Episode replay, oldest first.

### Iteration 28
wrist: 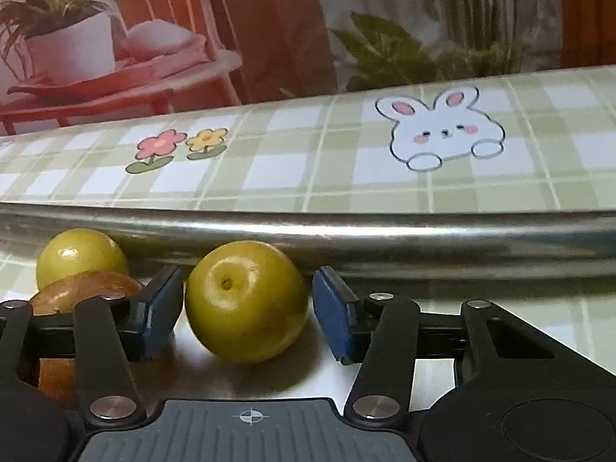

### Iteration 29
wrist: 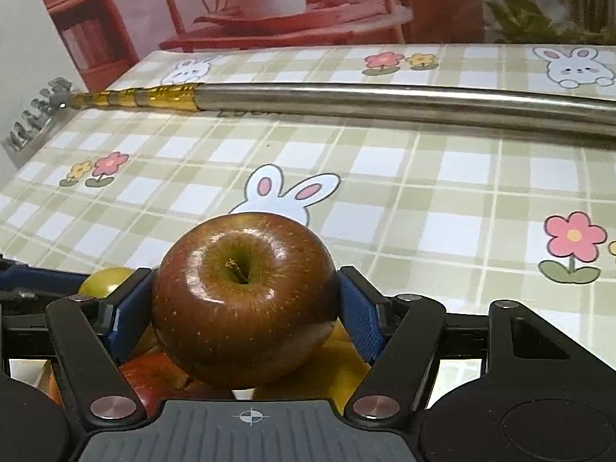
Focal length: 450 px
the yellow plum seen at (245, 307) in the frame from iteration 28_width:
0.044 meters.
